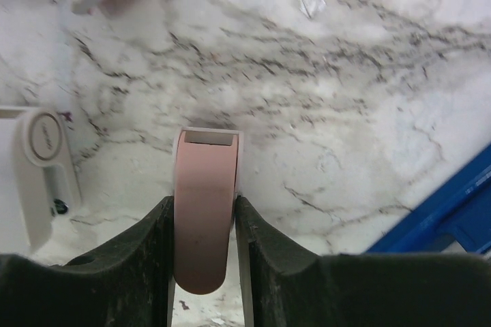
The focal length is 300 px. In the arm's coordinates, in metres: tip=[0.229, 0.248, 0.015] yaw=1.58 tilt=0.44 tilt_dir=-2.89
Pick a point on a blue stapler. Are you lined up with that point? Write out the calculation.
Blue stapler: at (459, 214)
Spot straight below the gripper: (207, 202)
Offset right in the image: about 0.113 m
Offset up in the image: about 0.006 m (as if seen from straight overhead; perspective puts the point's pixel below the landing spot)
Image right, in the arm's axes = (cos(yaw), sin(yaw)) = (cos(1.58), sin(1.58)) = (-0.009, 1.000)
Image up, in the arm's axes = (-sin(yaw), cos(yaw)) = (-1.000, -0.009)
Move = offset right * image right + offset up * image up = 0.113 * (-0.009, 1.000) + 0.006 * (-1.000, -0.009) = (-0.007, 0.113) m
Goal = tip + move = (0.229, 0.248) + (-0.007, 0.113) = (0.222, 0.361) m
Distance to move = sqrt((-0.007)^2 + 0.113^2) = 0.113 m
Lined up (within 0.02 m)? 0.113 >= 0.02, so no
